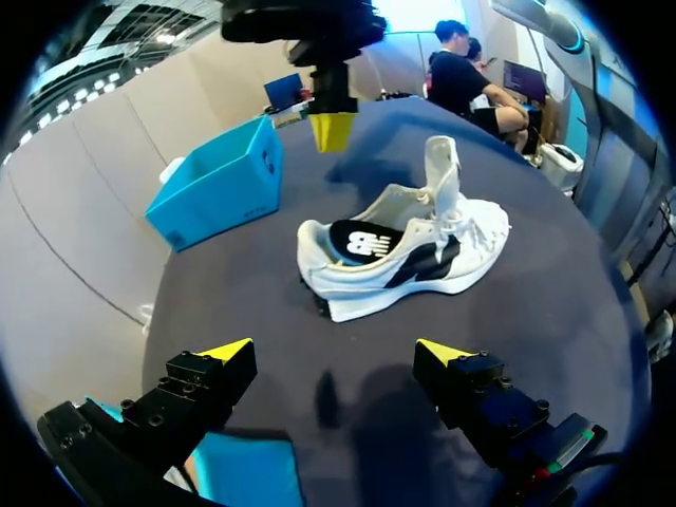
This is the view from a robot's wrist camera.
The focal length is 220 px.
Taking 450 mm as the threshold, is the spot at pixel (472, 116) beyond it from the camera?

yep

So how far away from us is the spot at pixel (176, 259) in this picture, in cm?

About 45.6 cm.

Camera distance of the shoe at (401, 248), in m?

Around 0.203 m.

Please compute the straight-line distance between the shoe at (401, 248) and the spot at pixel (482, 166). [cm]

Approximately 38.7 cm.

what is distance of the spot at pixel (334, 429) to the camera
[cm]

19.2 cm from the camera.

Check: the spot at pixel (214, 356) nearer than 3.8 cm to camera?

nope

